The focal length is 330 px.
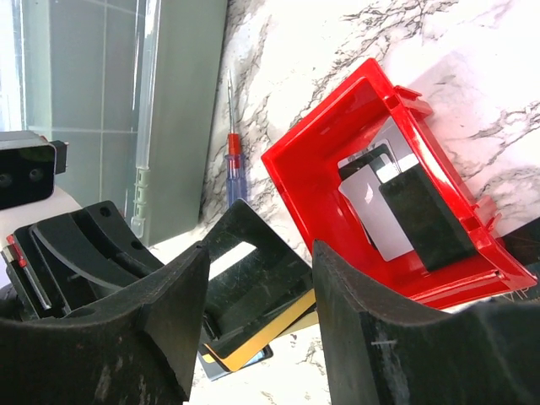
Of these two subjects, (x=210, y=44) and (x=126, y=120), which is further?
(x=210, y=44)

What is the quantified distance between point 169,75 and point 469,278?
329 millimetres

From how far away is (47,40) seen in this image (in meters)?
0.27

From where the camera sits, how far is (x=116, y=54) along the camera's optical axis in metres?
0.30

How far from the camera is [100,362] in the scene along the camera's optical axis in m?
0.06

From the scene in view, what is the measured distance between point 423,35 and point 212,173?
0.958 ft

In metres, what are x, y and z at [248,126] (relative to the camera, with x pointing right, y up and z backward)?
(-0.029, 0.094, -0.396)

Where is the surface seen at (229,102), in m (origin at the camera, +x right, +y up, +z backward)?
(-0.052, 0.125, -0.402)

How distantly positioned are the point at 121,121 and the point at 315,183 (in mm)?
203

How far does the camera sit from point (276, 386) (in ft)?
1.42

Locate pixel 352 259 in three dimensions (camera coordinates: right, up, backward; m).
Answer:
(0.070, -0.048, -0.290)

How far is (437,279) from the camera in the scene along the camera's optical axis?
10.11 inches

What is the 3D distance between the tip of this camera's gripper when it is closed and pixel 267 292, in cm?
2.6

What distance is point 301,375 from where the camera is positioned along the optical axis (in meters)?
0.40

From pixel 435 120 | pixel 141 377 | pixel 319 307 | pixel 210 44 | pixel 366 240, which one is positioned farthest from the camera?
pixel 210 44

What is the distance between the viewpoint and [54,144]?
21.4 cm

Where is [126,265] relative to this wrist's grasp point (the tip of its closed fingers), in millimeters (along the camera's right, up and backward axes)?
(-85, -18, -55)

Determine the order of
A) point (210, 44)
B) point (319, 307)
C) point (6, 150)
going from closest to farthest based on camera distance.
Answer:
point (319, 307) < point (6, 150) < point (210, 44)

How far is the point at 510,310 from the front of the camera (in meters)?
0.03

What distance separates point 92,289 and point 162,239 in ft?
0.73

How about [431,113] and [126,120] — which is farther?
[126,120]

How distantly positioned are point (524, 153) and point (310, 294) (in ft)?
0.65

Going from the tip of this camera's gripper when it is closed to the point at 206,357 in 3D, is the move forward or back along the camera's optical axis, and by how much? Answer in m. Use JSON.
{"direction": "forward", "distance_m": 0.045}

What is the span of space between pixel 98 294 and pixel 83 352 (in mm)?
173

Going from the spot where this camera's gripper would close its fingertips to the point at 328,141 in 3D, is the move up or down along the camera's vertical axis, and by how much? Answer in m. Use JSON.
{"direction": "up", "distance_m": 0.077}

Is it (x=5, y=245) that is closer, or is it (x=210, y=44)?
(x=5, y=245)

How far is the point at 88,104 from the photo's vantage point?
0.993 ft
